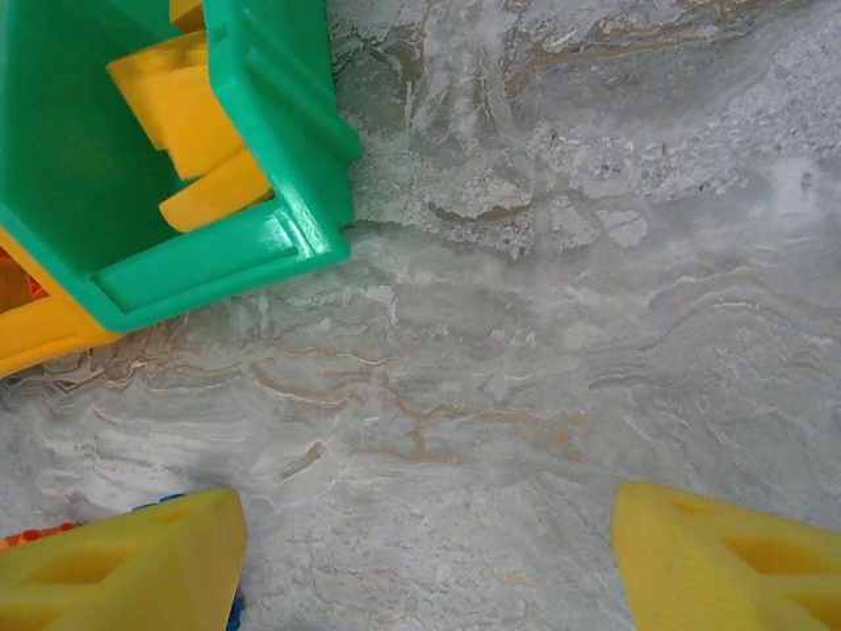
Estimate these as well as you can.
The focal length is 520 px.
Prompt: Looking at this frame, how far are the fingertips from the green bin @ 86,183, in cm? Leave out the unit.
Response: 20.9

